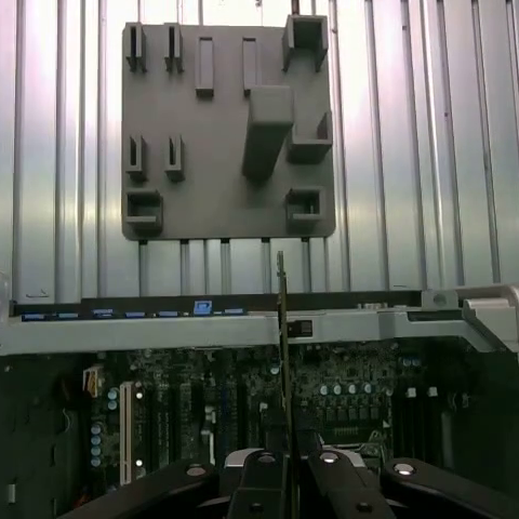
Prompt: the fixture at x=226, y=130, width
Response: Roughly 20.4 centimetres.

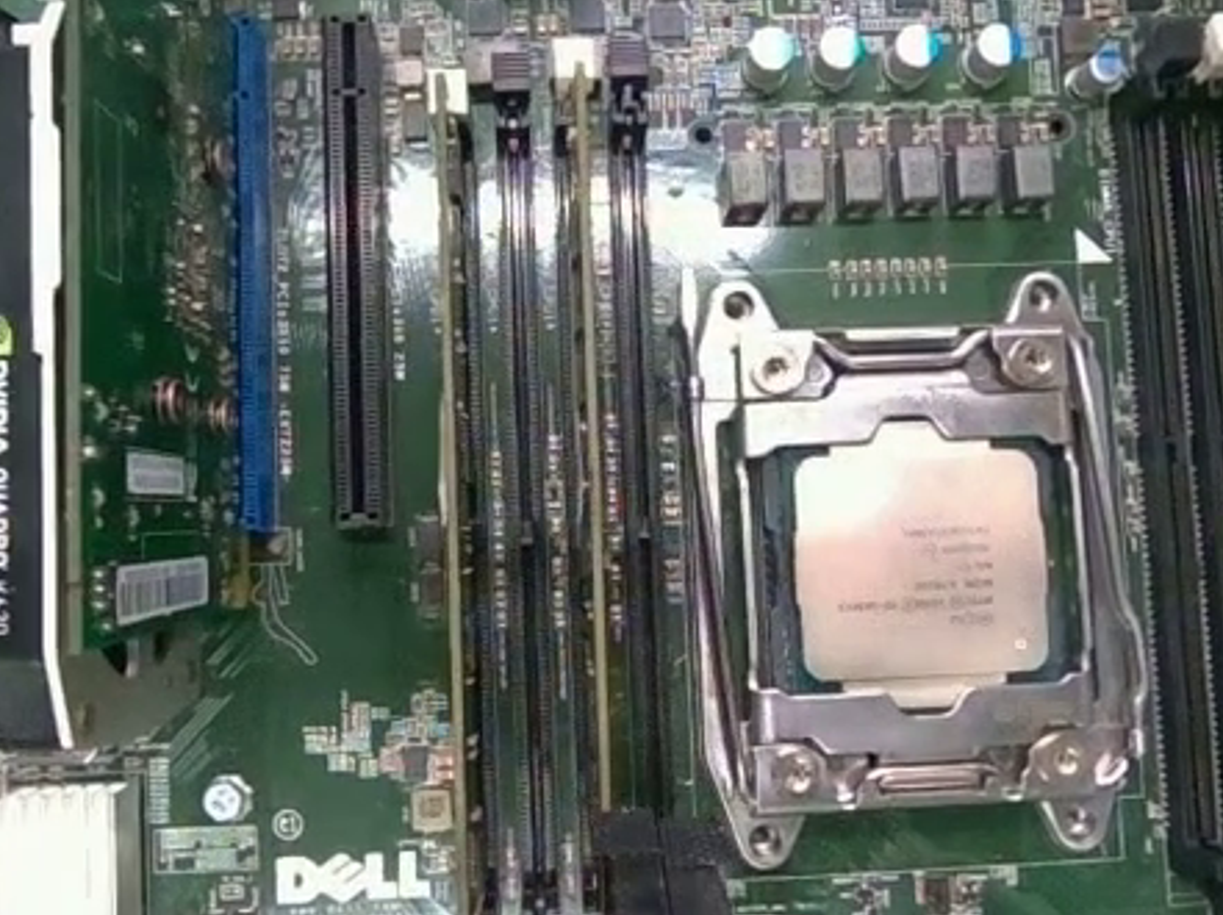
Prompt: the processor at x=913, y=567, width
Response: Roughly 4.4 centimetres.

